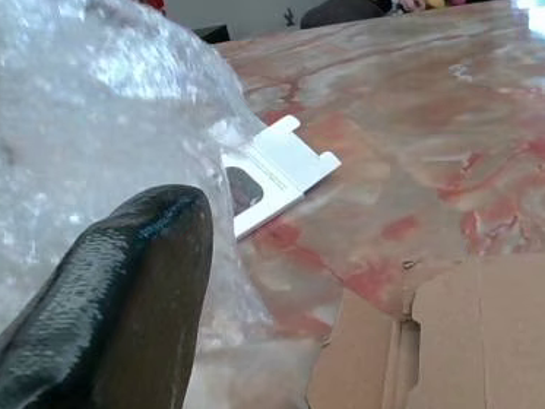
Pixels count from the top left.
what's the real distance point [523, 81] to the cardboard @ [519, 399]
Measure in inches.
around 15 inches
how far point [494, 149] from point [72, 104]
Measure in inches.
around 12 inches
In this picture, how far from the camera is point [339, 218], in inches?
around 15 inches
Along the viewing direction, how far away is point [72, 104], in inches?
around 7 inches
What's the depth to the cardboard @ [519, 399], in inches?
around 7 inches
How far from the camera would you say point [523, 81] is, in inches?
around 20 inches
